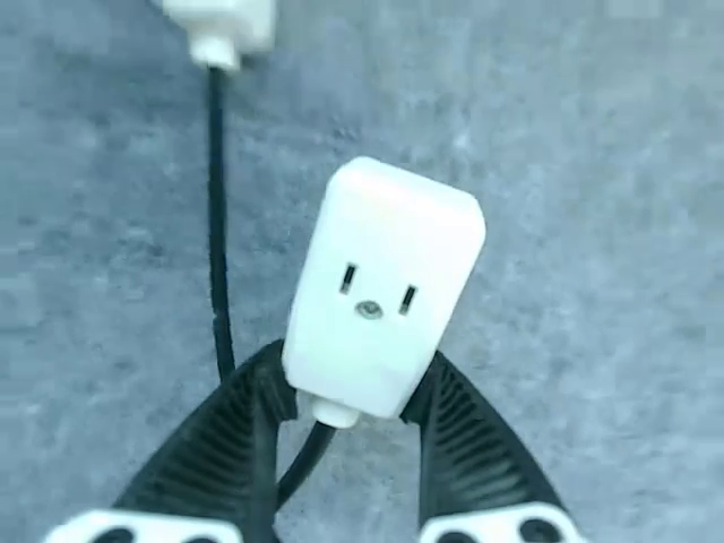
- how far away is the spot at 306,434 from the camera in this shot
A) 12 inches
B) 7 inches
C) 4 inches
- B)
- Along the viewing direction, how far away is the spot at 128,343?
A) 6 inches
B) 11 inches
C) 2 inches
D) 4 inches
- A)
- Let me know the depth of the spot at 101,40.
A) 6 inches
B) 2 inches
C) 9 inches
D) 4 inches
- A)
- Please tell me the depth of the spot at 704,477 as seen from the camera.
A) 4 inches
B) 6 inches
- B)
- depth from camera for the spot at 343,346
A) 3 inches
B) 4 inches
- B)
